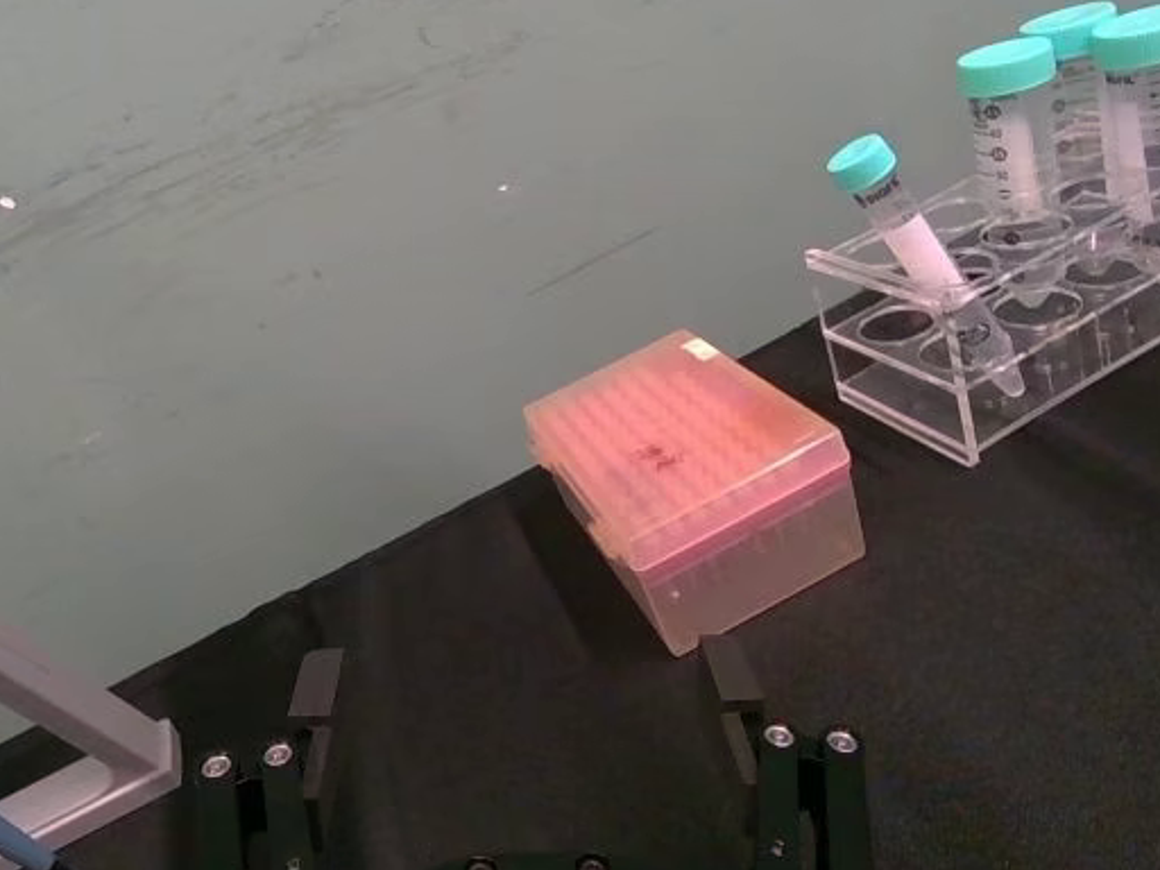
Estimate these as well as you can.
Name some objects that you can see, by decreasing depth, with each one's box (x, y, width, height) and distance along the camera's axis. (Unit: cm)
centrifuge tube: [1020, 0, 97, 184]; 36.4 cm
centrifuge tube: [956, 36, 102, 184]; 35.1 cm
centrifuge tube: [827, 134, 197, 262]; 31.9 cm
pink pipette tip box: [526, 331, 339, 324]; 29.7 cm

